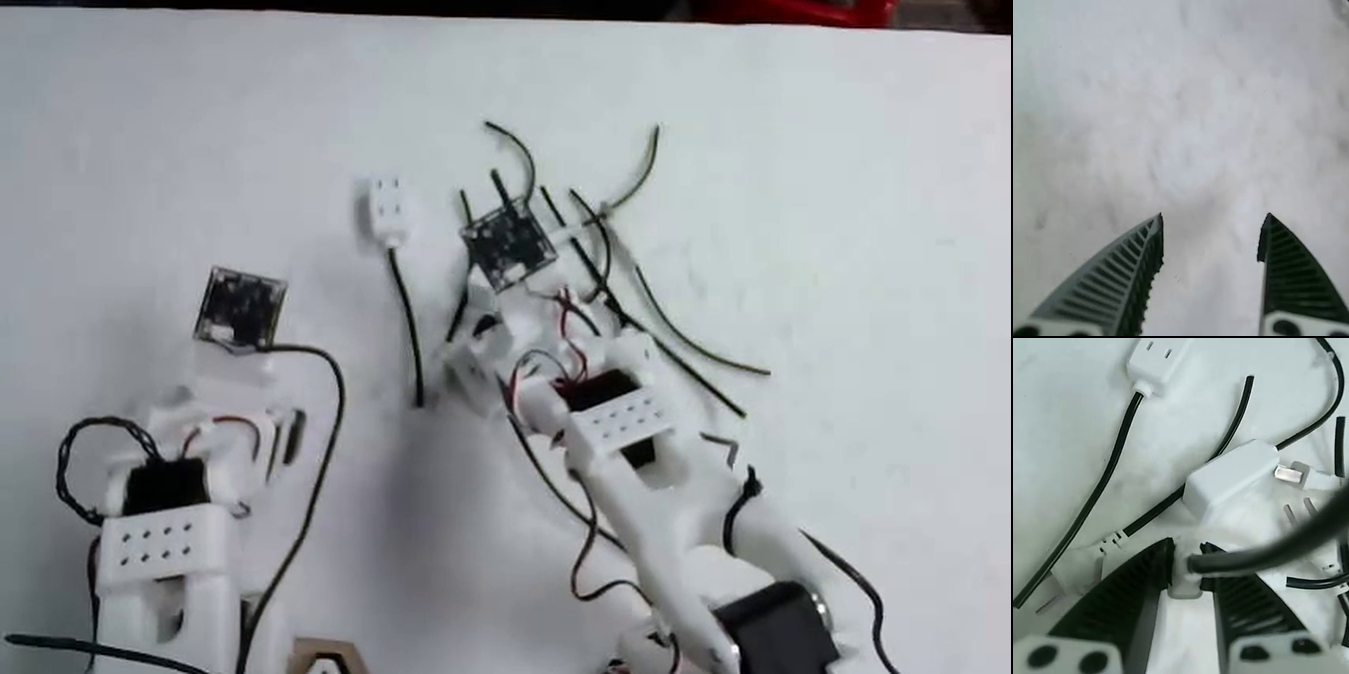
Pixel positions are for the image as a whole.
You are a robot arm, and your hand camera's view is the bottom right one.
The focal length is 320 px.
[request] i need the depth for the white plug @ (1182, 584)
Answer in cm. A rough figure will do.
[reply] approximately 12cm
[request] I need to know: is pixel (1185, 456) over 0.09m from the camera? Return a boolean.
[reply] true
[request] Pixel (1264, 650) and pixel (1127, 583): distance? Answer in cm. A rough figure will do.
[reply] approximately 5cm
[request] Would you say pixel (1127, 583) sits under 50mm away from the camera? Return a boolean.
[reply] false
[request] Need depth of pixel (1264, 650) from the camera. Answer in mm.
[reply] approximately 75mm
